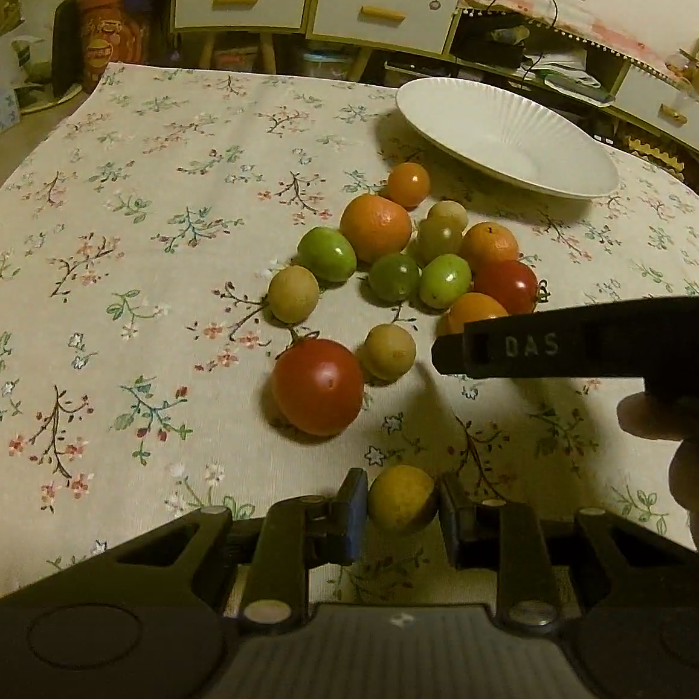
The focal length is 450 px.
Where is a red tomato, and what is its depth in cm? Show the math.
Pixel: (316, 380)
Edge pixels: (285, 351), (353, 420)
Size in the image = √((353 − 285)² + (420 − 351)²) = 97 px
True size ≈ 4.0 cm
Depth = focal length × true size / size in the image = 450 × 4.0 / 97 = 18.6 cm
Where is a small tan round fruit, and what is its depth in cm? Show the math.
Pixel: (292, 292)
Edge pixels: (273, 314), (312, 275)
Size in the image = √((312 − 273)² + (314 − 275)²) = 55 px
True size ≈ 2.7 cm
Depth = focal length × true size / size in the image = 450 × 2.7 / 55 = 22.1 cm
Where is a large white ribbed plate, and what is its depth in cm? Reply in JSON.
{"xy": [504, 135], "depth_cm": 38.9}
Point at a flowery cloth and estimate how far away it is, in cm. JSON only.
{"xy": [107, 342], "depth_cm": 19.0}
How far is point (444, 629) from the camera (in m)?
0.057
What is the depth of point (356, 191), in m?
0.296
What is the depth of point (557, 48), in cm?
100.0
